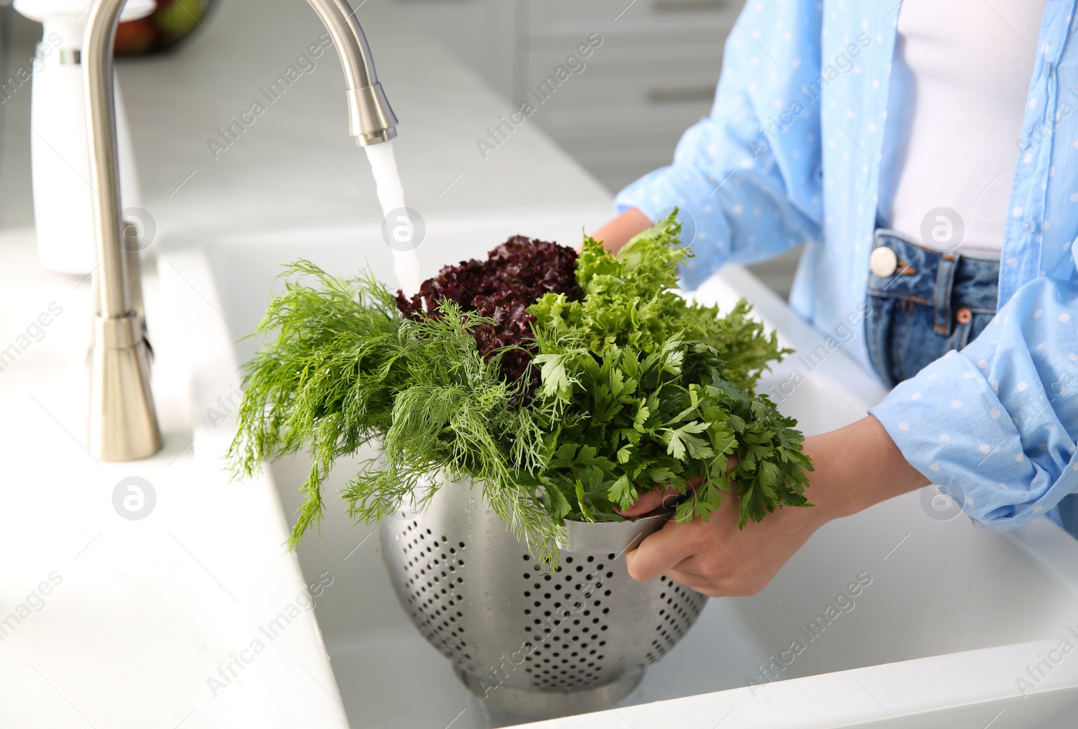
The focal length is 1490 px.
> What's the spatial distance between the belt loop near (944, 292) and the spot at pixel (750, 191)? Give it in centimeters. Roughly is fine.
Approximately 22 centimeters
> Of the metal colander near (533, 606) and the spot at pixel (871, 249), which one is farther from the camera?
The spot at pixel (871, 249)
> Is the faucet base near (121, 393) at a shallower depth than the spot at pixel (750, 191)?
Yes
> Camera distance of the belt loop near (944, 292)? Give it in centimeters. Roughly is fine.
Approximately 117 centimeters
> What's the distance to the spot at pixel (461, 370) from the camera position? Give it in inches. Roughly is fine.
Approximately 35 inches
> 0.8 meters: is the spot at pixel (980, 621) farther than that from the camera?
Yes
